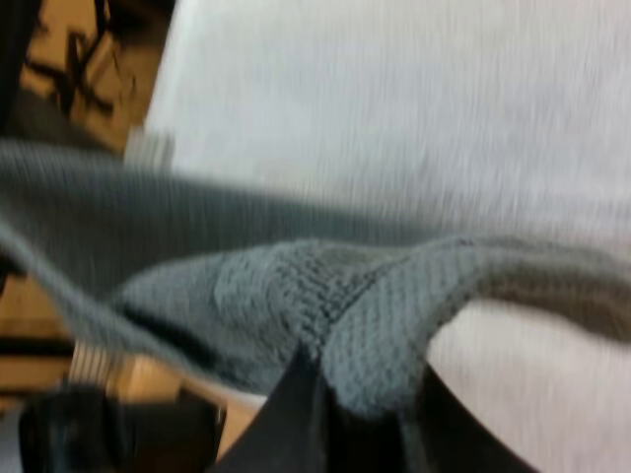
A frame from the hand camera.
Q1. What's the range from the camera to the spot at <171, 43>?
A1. 74.2 cm or so.

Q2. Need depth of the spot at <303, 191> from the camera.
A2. Roughly 53.8 cm.

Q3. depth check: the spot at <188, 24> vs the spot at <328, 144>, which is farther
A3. I'd go with the spot at <188, 24>.

